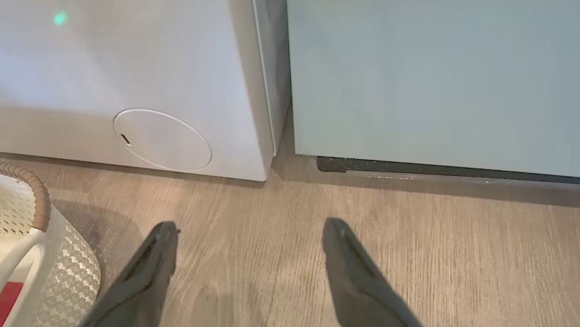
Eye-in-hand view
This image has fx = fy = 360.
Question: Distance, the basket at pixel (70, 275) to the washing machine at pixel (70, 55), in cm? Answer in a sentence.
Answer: The actual distance between the basket at pixel (70, 275) and the washing machine at pixel (70, 55) is close to 20.9 cm.

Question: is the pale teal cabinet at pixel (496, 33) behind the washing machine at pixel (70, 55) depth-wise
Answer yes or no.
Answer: no

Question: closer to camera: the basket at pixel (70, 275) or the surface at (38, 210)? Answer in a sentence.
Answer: Weighing the basket at pixel (70, 275) against the surface at (38, 210) for camera distance, the nearer is the surface at (38, 210).

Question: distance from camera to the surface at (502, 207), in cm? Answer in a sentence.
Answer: The surface at (502, 207) appears at a camera distance of 43.8 cm.

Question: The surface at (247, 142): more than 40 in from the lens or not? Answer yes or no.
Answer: no

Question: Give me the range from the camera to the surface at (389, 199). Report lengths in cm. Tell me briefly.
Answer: The depth of the surface at (389, 199) is 44.7 cm.

